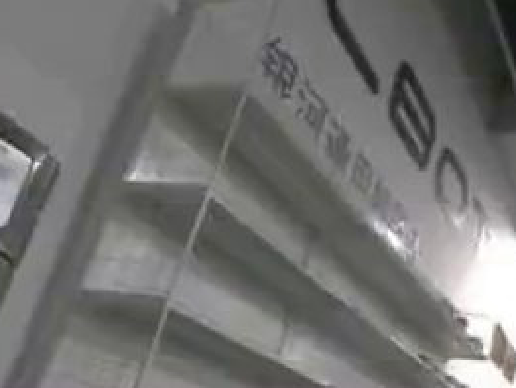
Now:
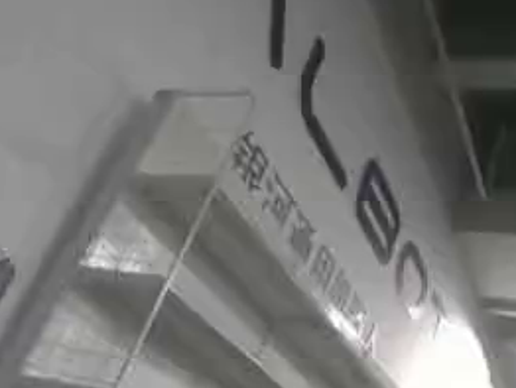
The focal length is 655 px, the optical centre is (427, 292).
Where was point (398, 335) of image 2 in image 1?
[441, 242]
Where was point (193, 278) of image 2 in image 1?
[234, 188]
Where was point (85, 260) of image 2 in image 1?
[130, 174]
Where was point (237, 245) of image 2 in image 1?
[274, 153]
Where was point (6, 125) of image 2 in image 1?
[38, 42]
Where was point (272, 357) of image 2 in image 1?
[318, 266]
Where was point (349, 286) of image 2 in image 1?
[389, 194]
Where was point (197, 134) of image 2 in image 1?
[225, 42]
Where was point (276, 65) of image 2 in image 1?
out of view
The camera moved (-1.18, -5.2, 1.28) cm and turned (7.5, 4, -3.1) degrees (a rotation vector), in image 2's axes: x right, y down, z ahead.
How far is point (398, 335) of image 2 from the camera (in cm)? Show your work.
In image 1: (441, 242)
Lens distortion: small
Corrected for the turn = (441, 242) rotated by (-7.5, -4, 3.1) degrees = (396, 327)
Parallax in y = 327 - 335 = -8 px, too small to triangulate
Depth ≈ 447.7 cm
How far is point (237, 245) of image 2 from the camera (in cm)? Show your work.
In image 1: (274, 153)
Lens distortion: small
Corrected for the turn = (274, 153) rotated by (-7.5, -4, 3.1) degrees = (234, 230)
Parallax in y = 230 - 245 = -15 px
Pixels from centre = 230 - 292 = -62 px
Depth = (focal length × move down - pixels from centre × move ahead) / parallax = (655 × (-5.2) - (-62) × 1.28) / (-15) = (-3406 - (-79.36)) / (-15) = -3326.64 / (-15) = 221.8 cm
